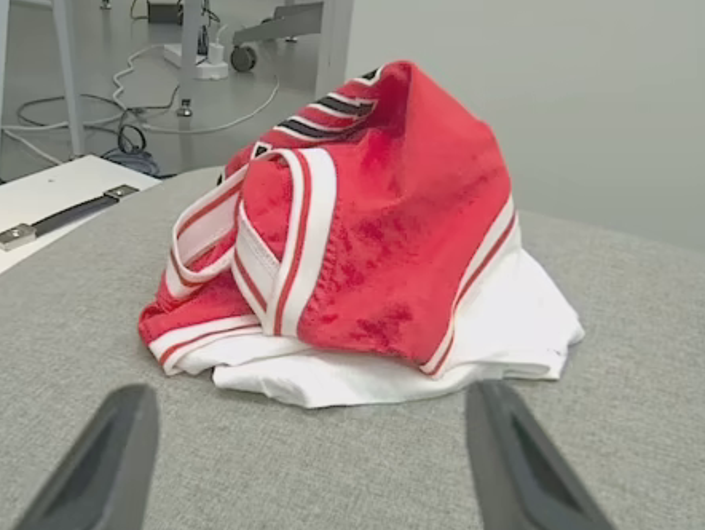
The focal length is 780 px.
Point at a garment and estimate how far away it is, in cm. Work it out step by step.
Pixel: (353, 288)
Opposite edges: (162, 364), (512, 201)
Apparent size = sqrt((512 - 162)^2 + (364 - 201)^2) = 386 px
Actual size ≈ 15.9 cm
Depth = focal length * actual size / apparent size = 780 * 15.9 / 386 = 32.1 cm
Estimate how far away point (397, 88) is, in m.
0.33
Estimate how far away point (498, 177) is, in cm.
32.3
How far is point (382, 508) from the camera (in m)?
0.27
